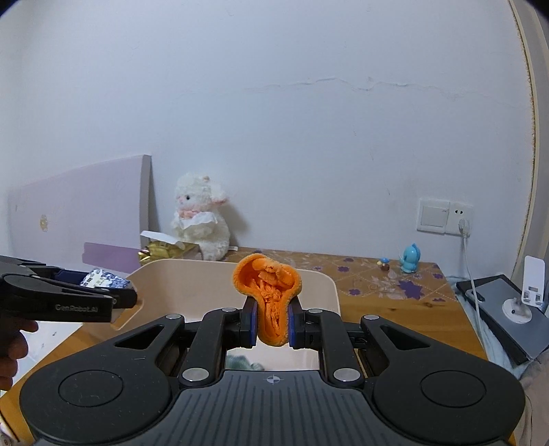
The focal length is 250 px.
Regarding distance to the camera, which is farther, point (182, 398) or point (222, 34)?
point (222, 34)

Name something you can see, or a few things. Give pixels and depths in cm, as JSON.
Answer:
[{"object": "orange cloth", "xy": [271, 295], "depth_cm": 12.3}]

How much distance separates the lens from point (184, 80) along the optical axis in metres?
0.61

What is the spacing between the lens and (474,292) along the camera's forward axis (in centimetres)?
45.9

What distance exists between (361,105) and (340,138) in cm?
10.0

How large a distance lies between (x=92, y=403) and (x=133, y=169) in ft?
2.68

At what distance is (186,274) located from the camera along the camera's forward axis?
402 mm

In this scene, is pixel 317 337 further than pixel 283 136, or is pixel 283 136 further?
pixel 283 136

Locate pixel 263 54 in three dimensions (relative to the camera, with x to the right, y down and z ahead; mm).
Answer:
(-23, -487, 541)

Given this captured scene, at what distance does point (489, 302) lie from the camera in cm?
45.7

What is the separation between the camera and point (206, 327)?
0.273 feet

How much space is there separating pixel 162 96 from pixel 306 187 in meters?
0.52

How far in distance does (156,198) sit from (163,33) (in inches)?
22.28

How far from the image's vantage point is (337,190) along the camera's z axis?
0.63m

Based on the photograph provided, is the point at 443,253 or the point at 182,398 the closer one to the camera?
the point at 182,398

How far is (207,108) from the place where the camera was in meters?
0.63

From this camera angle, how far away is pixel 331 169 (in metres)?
0.61

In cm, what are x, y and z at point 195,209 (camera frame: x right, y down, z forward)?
(-19.4, -8.0, 62.6)
